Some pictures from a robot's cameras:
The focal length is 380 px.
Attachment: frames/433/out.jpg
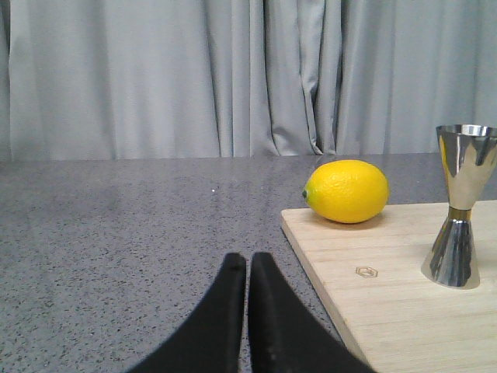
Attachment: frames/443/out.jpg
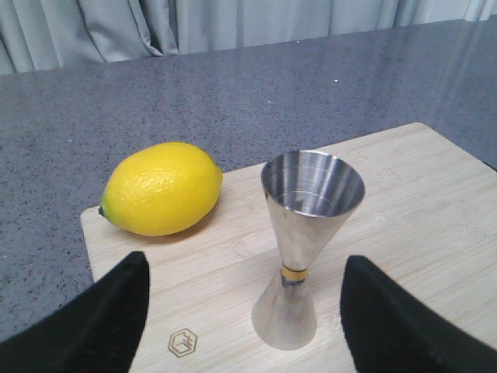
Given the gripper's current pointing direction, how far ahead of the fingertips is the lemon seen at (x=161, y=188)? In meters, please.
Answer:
0.141
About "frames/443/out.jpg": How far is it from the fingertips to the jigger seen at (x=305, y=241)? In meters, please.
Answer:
0.064
